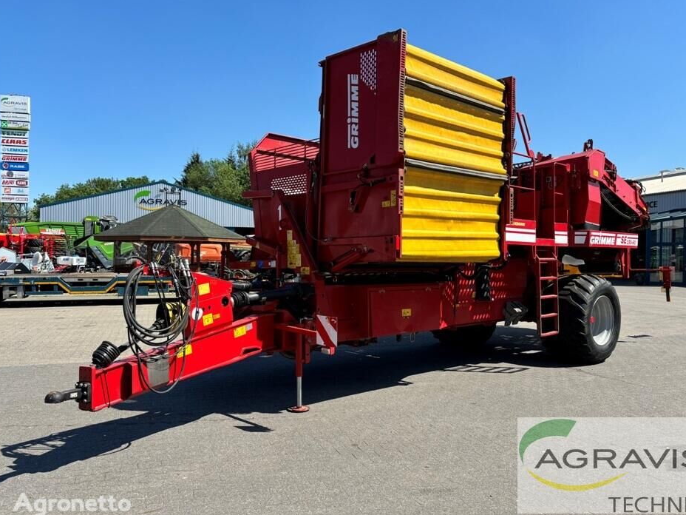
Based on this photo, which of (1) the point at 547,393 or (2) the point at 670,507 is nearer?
(2) the point at 670,507

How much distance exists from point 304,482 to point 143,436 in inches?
72.3

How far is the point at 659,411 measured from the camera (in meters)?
5.74

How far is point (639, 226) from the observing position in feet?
32.8

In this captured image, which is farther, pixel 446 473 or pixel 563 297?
pixel 563 297

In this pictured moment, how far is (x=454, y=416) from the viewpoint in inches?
222

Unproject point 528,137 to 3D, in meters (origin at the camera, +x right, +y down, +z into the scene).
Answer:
(2.43, -1.57, 7.36)

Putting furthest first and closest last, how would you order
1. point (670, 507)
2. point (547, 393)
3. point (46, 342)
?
point (46, 342)
point (547, 393)
point (670, 507)

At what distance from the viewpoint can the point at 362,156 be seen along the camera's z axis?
223 inches

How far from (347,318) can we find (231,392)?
1.66 metres

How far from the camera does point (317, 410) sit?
5.93m

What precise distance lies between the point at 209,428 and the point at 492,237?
3.79 meters

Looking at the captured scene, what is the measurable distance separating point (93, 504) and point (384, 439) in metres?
2.35

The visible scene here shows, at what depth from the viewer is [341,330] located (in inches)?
247

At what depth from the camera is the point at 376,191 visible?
5544mm

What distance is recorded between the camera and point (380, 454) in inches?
182

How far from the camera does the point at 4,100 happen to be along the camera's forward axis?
111 feet

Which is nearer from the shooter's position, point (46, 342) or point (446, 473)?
point (446, 473)

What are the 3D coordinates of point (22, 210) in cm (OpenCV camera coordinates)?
(-1968, -289, 3541)

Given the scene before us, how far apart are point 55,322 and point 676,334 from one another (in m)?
13.8

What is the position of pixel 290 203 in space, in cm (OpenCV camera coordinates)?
(-61, -62, 657)

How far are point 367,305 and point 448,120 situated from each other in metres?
2.17

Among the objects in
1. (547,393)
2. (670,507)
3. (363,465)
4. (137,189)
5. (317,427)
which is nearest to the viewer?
(670,507)
